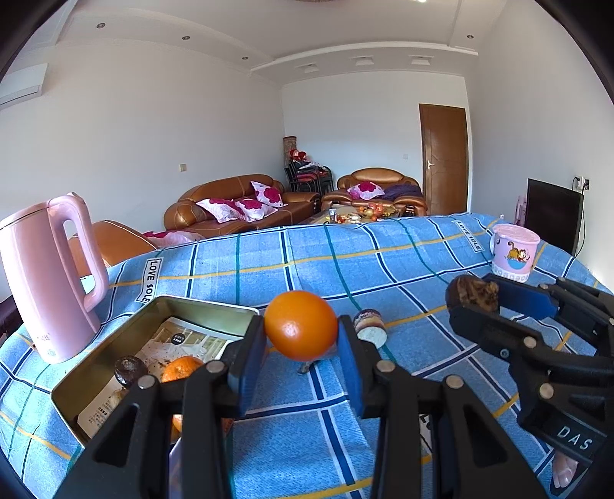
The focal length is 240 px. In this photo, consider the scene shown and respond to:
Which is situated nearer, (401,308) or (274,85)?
(401,308)

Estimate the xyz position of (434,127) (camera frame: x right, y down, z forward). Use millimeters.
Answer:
(2320, -2340, 3072)

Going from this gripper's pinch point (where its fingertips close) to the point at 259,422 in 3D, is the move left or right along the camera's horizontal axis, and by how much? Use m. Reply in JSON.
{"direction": "left", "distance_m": 0.031}

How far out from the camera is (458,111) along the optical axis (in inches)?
108.05

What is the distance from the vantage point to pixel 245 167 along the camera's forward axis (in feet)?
10.703

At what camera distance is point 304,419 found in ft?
0.501

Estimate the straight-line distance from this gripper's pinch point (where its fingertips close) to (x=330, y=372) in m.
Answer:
0.097

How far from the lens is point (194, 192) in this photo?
231.2 centimetres

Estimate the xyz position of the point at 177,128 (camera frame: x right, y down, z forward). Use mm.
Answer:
(-1413, -1537, 2106)

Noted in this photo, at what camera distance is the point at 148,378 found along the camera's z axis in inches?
2.51

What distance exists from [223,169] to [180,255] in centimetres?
293.5

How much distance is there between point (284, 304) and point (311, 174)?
388.0 centimetres

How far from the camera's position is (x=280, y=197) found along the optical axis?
3.149 metres

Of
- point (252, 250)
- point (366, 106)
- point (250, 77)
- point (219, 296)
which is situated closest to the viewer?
point (219, 296)

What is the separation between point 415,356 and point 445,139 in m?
4.356

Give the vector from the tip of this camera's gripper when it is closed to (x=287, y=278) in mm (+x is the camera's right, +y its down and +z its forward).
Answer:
(-19, -11, 219)

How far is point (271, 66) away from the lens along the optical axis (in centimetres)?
287.2

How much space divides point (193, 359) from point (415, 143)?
4348 mm

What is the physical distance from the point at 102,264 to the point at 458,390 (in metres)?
0.379

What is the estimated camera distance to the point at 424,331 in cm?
22.9

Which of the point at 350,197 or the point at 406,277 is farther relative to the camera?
the point at 350,197

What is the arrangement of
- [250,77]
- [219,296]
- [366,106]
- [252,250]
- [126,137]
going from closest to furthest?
[219,296] < [252,250] < [126,137] < [250,77] < [366,106]

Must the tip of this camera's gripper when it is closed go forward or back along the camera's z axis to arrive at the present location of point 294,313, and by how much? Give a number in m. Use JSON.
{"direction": "back", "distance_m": 0.023}

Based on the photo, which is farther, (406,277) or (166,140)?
(166,140)

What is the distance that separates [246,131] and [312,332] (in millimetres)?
3771

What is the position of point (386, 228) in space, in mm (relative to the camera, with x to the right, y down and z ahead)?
(161, -64, 416)

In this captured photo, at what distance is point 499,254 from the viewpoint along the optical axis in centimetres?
30.1
